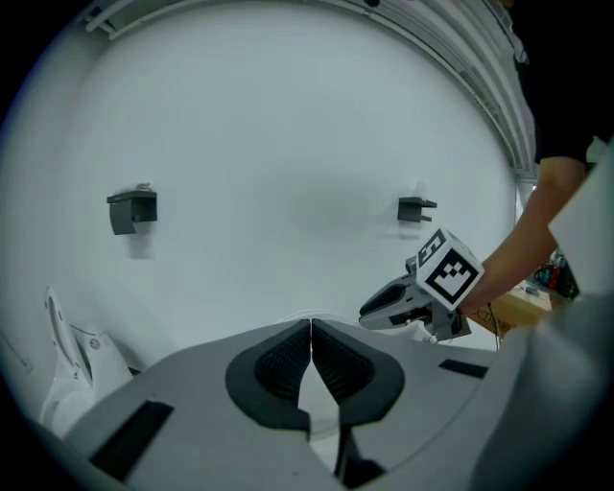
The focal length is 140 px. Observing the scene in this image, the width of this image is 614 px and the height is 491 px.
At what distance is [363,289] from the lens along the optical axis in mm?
611

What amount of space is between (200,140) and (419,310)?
27.65 inches

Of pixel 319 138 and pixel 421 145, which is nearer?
pixel 319 138

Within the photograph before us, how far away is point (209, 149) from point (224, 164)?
0.08 meters

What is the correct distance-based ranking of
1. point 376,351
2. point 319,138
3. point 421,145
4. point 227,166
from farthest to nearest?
point 421,145 → point 319,138 → point 227,166 → point 376,351

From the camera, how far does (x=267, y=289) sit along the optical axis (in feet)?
1.67

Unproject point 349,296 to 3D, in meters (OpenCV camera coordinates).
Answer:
(0.179, 0.217, 0.604)

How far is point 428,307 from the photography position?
0.522 ft

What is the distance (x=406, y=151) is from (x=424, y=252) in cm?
63.5

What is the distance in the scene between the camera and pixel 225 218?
0.43 metres

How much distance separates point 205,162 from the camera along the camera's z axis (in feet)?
1.22

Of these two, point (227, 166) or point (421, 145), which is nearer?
point (227, 166)

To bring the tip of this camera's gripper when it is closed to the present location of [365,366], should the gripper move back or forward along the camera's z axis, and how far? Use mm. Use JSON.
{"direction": "back", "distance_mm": 52}

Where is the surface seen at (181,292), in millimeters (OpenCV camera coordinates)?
(-482, 174, 434)

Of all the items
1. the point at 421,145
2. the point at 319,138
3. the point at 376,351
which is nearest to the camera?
the point at 376,351

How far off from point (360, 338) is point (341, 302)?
562 mm

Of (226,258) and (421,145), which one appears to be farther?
(421,145)

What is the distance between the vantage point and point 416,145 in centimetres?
52.9

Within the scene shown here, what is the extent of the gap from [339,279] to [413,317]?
15.77 inches

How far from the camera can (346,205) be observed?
0.51 meters

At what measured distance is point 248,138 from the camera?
386 mm

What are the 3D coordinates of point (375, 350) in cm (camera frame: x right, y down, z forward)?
(3.5, 5.4, 6.2)

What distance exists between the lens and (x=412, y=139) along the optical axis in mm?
517

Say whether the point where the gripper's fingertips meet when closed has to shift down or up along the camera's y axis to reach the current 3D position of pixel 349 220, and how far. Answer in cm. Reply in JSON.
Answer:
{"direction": "up", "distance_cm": 15.6}

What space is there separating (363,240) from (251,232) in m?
0.42

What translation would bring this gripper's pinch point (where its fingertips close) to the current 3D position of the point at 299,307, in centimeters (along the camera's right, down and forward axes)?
(-4.4, 18.9, 44.8)

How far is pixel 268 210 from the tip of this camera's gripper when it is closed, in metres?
0.41
